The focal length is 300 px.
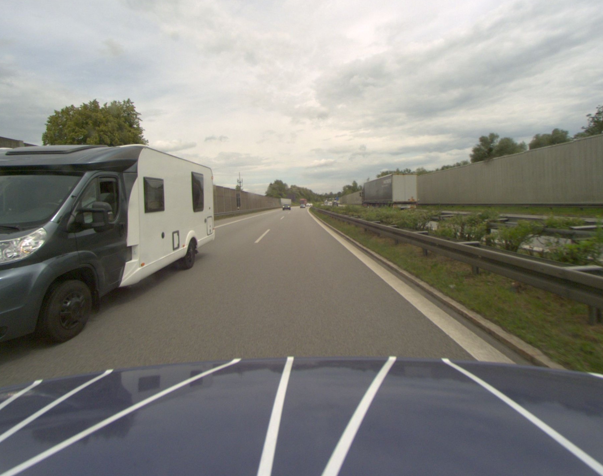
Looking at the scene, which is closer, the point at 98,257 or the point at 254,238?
the point at 98,257

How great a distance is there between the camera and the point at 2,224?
457 centimetres

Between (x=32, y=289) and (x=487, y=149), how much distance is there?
86562 mm

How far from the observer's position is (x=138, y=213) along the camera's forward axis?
4.79 m

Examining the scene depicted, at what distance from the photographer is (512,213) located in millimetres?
21675

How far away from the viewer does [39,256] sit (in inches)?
128

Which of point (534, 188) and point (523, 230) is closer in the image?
point (523, 230)

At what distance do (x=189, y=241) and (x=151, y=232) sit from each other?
8.04 feet

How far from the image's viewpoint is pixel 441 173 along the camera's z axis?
36362mm

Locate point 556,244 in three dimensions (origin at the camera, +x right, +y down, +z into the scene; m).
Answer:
(3.88, 0.07, 4.80)

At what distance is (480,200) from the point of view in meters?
29.1

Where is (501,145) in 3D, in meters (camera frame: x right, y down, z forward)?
(46.42, -21.81, 70.18)

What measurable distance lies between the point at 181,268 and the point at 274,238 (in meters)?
7.14

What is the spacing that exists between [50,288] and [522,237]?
6808 millimetres

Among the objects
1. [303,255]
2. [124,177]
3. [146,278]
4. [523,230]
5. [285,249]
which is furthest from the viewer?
[285,249]

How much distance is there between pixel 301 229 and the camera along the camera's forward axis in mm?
18673

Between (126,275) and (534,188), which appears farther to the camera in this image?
(534,188)

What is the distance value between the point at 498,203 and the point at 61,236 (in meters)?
30.7

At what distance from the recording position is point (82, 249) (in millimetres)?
3680

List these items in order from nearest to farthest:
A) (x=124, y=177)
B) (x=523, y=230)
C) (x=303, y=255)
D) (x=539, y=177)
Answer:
1. (x=124, y=177)
2. (x=523, y=230)
3. (x=303, y=255)
4. (x=539, y=177)

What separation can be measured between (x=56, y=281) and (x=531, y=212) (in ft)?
80.3

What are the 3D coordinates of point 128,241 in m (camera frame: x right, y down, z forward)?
(-2.72, 0.05, 4.66)

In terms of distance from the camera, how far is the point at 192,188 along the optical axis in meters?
7.26
